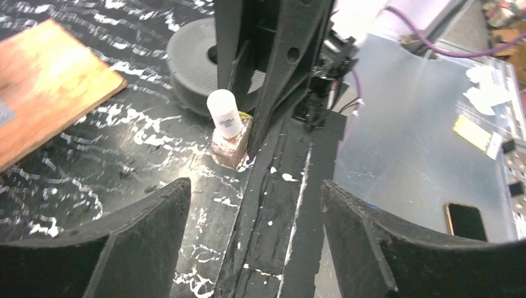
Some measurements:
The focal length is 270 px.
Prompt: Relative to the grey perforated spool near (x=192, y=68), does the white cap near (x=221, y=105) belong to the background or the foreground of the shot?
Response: The foreground

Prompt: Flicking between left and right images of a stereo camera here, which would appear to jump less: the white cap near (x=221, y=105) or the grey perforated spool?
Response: The grey perforated spool

